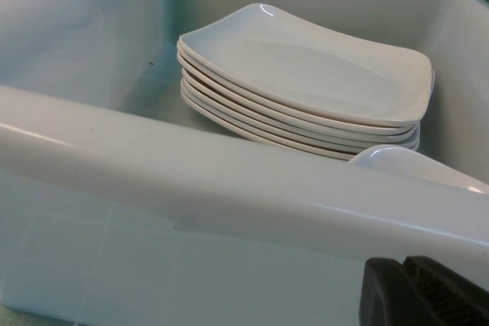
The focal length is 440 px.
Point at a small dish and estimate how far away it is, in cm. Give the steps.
Position in the image: (348, 78)
Opposite edges: (196, 30), (427, 102)
Size in the image = sqrt((427 - 196)^2 + (102 - 30)^2) = 242 px
Real size: about 24.0 cm
Depth = focal length * real size / size in the image = 440 * 24.0 / 242 = 43.6 cm
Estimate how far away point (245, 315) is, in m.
0.207
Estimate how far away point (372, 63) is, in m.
0.501
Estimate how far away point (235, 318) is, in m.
0.210
